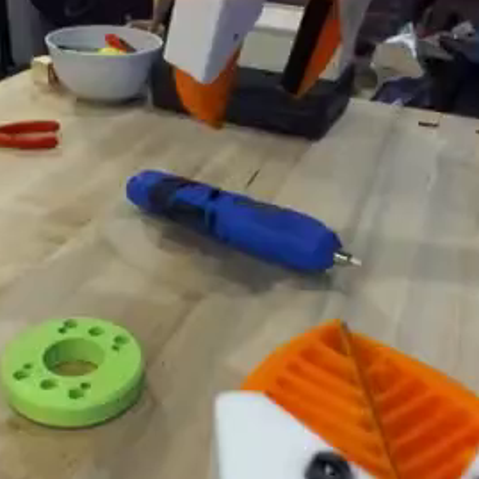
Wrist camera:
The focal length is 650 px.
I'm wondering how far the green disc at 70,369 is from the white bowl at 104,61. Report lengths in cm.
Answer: 51.1 cm
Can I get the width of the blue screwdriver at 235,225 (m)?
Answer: 0.046 m
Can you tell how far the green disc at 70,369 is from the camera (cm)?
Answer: 42.4 cm
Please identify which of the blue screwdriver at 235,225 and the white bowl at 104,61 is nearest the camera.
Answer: The blue screwdriver
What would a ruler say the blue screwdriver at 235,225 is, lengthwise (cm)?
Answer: 21.3 cm
